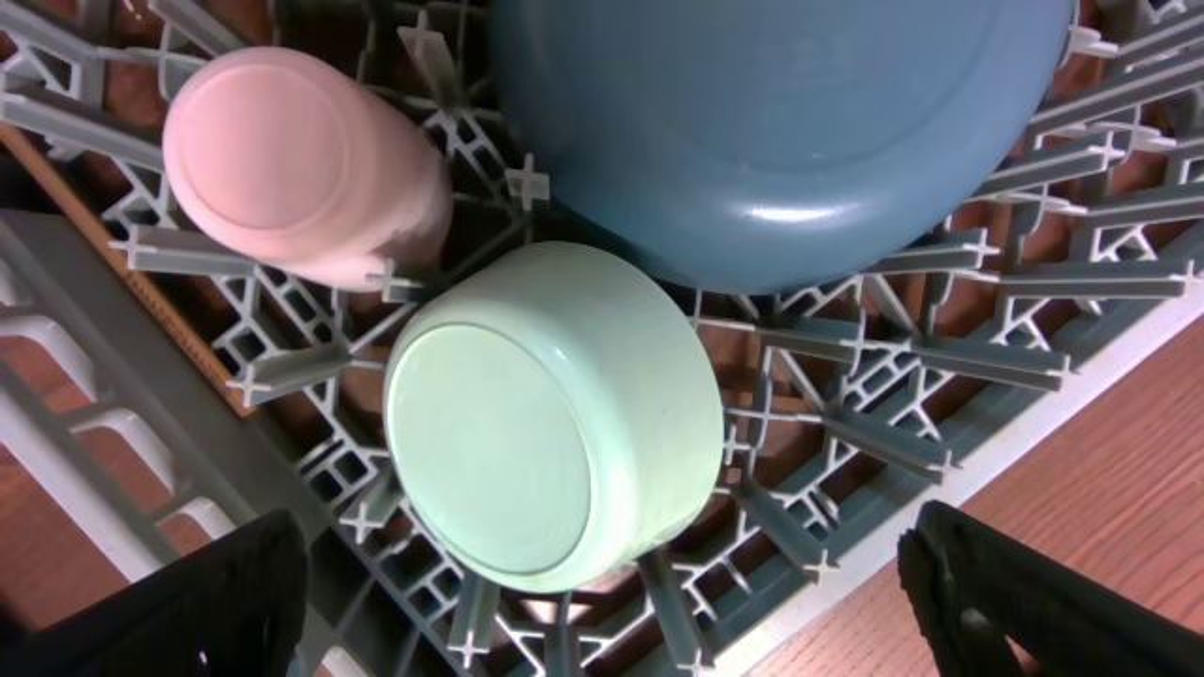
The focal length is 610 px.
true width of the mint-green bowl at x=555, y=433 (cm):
10.9
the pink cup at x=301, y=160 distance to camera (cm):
16.2
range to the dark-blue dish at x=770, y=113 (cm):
18.5
